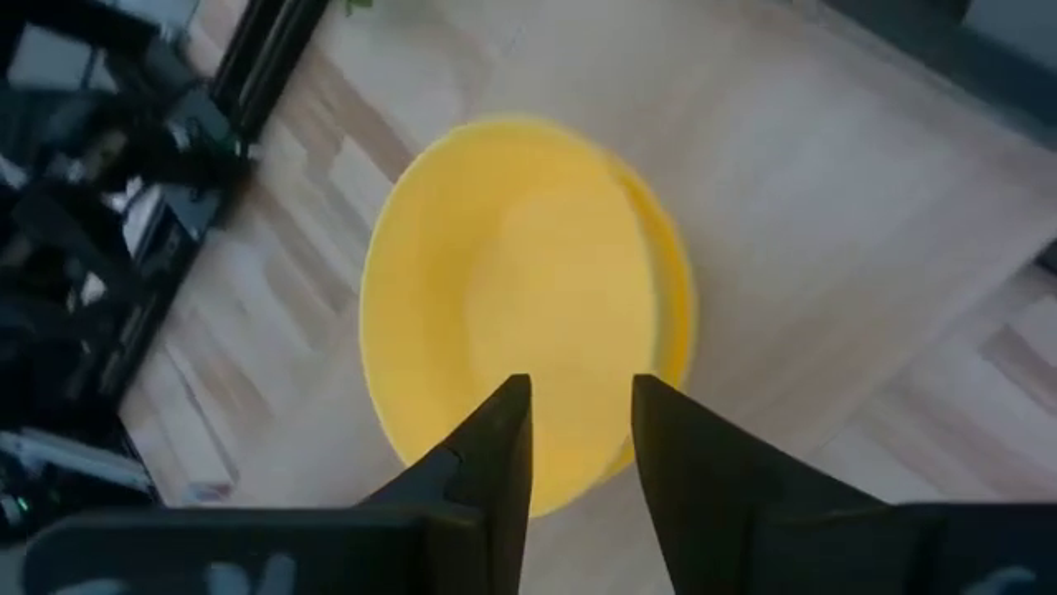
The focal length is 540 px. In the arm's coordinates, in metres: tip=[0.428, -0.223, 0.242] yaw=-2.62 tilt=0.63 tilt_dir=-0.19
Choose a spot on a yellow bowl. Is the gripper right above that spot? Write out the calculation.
Yellow bowl: at (526, 271)
Going straight down, the gripper lands at: (690, 359)
Gap right in the image: about -0.058 m
Gap up in the image: about 0.033 m
Image right, in the arm's axes = (cos(yaw), sin(yaw)) = (cos(-2.62), sin(-2.62)) = (-0.867, -0.498)
Image up, in the arm's axes = (-sin(yaw), cos(yaw)) = (0.498, -0.867)
Move = gap right * image right + gap up * image up = -0.058 * (-0.867, -0.498) + 0.033 * (0.498, -0.867) = (0.067, 0.000) m
Target = tip + move = (0.428, -0.223) + (0.067, 0.000) = (0.495, -0.223) m
Length of the move = sqrt(0.067^2 + 0.000^2) = 0.067 m
Lined up (within 0.02 m)? 0.067 >= 0.02, so no
